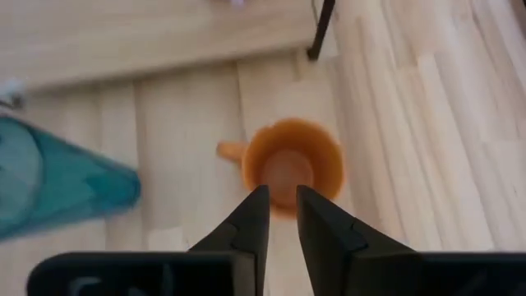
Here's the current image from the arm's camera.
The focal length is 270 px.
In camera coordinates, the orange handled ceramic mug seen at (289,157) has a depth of 313mm.
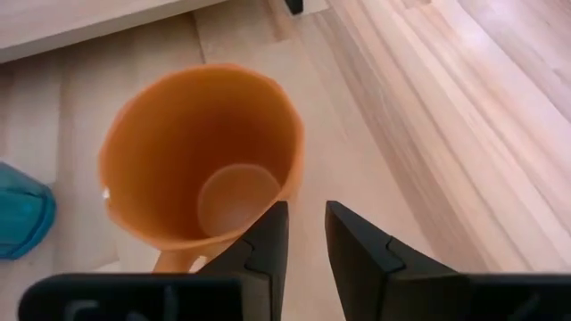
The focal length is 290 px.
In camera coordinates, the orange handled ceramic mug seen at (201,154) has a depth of 181mm.
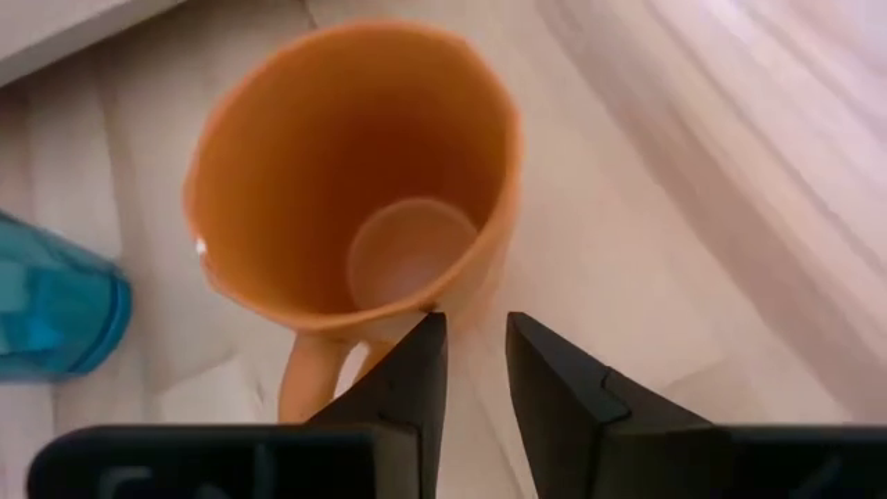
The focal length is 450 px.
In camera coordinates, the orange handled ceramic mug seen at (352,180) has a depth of 174mm.
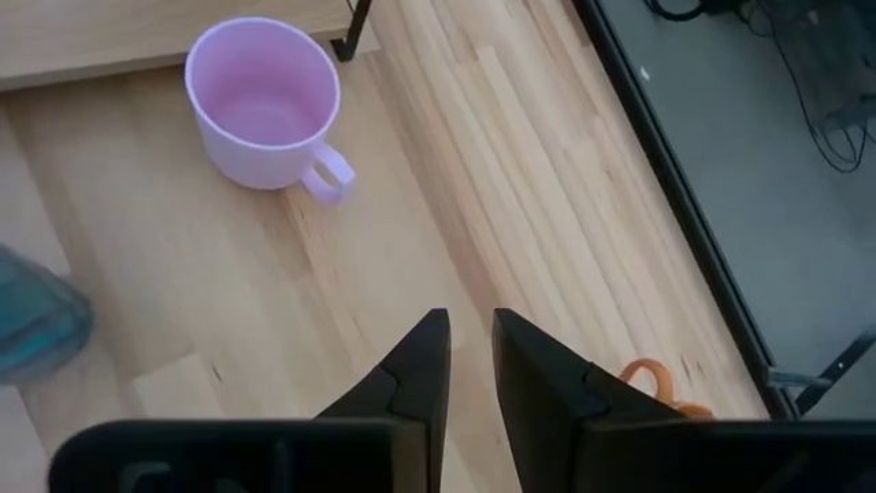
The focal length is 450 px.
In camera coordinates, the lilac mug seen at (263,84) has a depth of 315mm.
